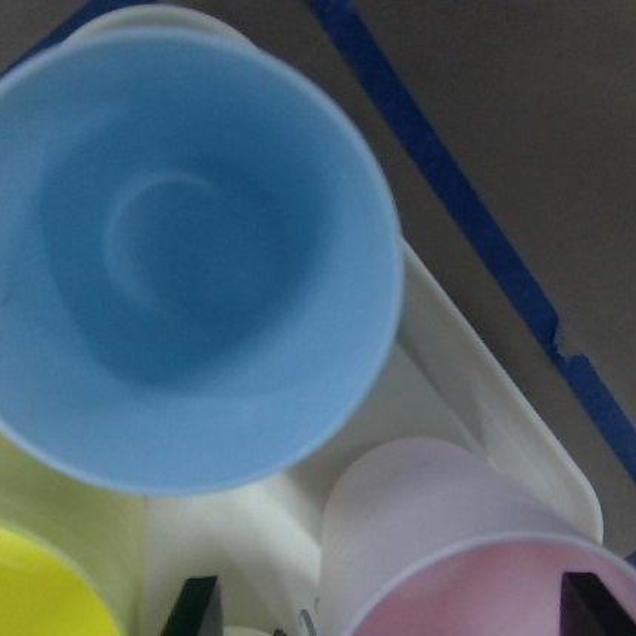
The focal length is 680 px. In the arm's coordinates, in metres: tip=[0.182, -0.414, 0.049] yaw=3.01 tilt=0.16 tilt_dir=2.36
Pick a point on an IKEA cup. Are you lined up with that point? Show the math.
IKEA cup: pixel (486, 604)
Going straight down, the gripper lands at: (352, 500)
Offset right in the image ≈ 0.039 m
Offset up in the image ≈ -0.029 m
Image right, in the arm's axes = (cos(yaw), sin(yaw)) = (cos(3.01), sin(3.01)) = (-0.991, 0.131)
Image up, in the arm's axes = (-sin(yaw), cos(yaw)) = (-0.131, -0.991)
Move = offset right × image right + offset up × image up = 0.039 × (-0.991, 0.131) + (-0.029) × (-0.131, -0.991) = (-0.035, 0.034) m
New position = tip + move = (0.182, -0.414) + (-0.035, 0.034) = (0.147, -0.380) m
Length of the move = √((-0.035)² + 0.034²) = 0.049 m
Lined up (within 0.02 m)? 0.049 ≥ 0.02, so no
